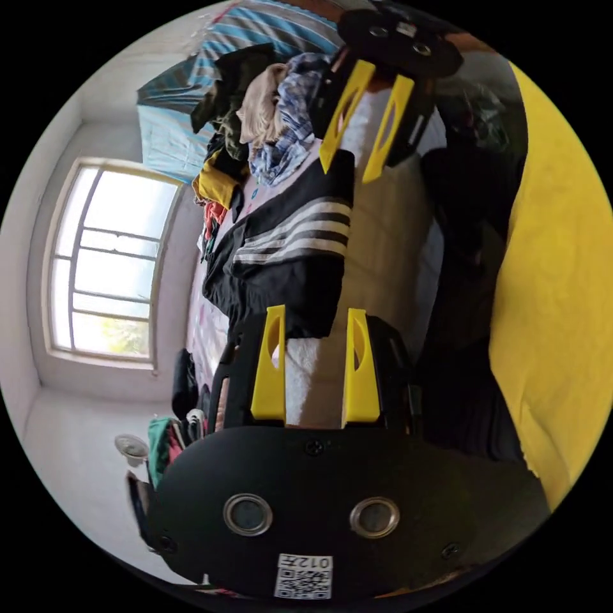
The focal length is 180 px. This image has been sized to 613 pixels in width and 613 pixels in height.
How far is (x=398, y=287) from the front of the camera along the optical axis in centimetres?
27.4

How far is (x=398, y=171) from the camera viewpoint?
8.45 inches

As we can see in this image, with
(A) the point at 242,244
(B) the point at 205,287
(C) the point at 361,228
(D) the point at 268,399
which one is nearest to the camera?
(D) the point at 268,399

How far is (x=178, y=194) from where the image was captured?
1355 mm

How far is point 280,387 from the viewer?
0.072 m

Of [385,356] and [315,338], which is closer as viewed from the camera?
[385,356]

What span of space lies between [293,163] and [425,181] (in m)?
0.291

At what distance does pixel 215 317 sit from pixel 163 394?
2.301 metres

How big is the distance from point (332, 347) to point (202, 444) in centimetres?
16.6

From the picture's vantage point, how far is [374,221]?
0.668 feet

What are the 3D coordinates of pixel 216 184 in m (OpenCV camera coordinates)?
(-0.399, -0.539, 0.585)

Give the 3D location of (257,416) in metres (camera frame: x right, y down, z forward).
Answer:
(-0.021, 0.041, 0.061)

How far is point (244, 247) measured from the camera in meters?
0.292

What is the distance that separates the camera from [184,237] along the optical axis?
5.027 feet

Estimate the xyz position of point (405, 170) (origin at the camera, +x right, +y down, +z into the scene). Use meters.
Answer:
(0.165, -0.247, 0.227)

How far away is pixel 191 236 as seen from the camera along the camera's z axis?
1.564 metres

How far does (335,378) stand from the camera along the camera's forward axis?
0.213m

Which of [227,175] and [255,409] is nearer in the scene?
[255,409]

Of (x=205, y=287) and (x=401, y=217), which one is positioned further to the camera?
(x=205, y=287)

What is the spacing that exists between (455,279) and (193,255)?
217.6 cm

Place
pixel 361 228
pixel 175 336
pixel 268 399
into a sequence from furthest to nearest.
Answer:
pixel 175 336, pixel 361 228, pixel 268 399

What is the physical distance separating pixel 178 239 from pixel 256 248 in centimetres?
193.7

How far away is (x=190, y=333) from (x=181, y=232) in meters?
1.104
